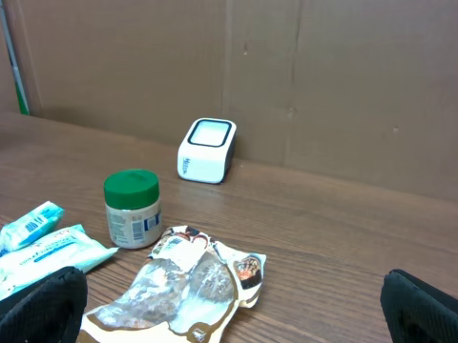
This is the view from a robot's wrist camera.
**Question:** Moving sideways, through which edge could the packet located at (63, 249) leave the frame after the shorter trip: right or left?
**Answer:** Left

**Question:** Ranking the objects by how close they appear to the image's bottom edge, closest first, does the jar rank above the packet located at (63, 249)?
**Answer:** No

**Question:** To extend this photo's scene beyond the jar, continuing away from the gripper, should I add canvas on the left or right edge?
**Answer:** Left

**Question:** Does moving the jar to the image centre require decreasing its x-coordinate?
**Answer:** No

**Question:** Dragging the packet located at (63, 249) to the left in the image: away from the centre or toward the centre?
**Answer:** Away from the centre

